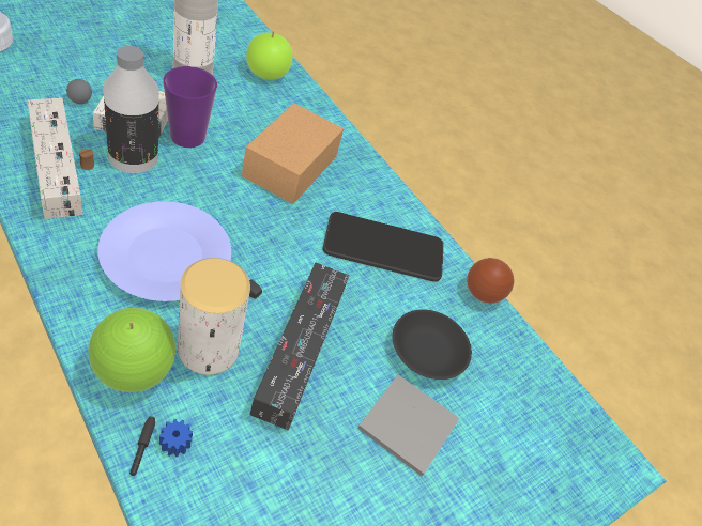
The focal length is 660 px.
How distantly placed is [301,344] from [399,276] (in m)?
0.195

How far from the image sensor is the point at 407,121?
7.179 feet

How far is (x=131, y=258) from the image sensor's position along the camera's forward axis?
2.491ft

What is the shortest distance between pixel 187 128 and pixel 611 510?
0.676 metres

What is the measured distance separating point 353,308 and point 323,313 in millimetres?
70

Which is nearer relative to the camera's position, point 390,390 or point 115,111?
point 390,390

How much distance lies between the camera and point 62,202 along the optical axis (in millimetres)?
761

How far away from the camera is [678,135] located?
8.184 ft

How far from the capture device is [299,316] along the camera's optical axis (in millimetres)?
721

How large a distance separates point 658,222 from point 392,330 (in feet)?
5.402

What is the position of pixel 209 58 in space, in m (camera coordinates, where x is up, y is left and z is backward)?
(0.301, 0.208, -0.960)

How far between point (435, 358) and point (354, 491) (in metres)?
0.188

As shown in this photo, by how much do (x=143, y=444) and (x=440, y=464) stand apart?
11.79 inches

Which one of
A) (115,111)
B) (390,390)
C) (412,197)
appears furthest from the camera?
(412,197)

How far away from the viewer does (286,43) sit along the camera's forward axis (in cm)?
100.9

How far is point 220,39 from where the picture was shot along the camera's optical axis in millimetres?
1085

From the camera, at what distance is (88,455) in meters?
1.268

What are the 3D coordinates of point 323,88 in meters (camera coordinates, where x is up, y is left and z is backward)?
(0.584, 0.092, -2.205)

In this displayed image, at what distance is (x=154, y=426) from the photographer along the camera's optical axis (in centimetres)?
63.7

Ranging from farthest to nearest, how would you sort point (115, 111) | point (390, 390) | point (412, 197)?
point (412, 197) → point (115, 111) → point (390, 390)

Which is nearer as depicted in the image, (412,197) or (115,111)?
(115,111)

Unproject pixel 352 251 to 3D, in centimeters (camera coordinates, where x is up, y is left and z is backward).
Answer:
(1.4, -0.2, -83.8)
